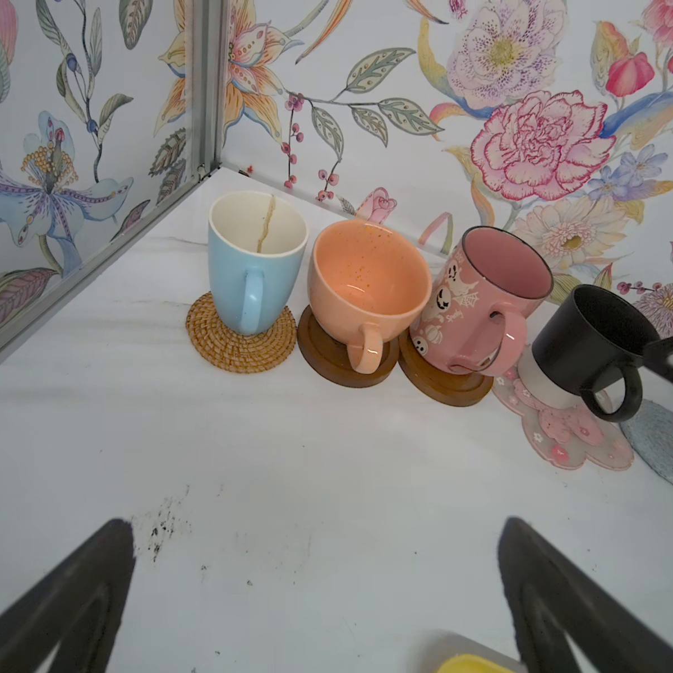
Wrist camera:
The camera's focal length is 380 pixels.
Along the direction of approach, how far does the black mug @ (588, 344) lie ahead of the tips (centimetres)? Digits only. 24.0
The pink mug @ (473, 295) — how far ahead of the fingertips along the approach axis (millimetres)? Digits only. 239
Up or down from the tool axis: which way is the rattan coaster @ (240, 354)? down
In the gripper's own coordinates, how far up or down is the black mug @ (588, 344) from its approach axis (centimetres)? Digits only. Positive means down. 8.2
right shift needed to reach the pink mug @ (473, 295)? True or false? true
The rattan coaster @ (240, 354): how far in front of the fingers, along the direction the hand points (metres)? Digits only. 0.244
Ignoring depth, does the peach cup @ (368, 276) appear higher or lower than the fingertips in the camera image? higher
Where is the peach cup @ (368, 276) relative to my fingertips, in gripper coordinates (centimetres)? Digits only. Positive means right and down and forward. (6.3, 5.3, 33.6)
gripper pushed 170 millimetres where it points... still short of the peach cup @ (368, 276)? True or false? true
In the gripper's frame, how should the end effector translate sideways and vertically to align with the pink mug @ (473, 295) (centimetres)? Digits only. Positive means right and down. (13.9, 3.5)
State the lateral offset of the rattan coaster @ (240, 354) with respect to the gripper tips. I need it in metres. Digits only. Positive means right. -0.066
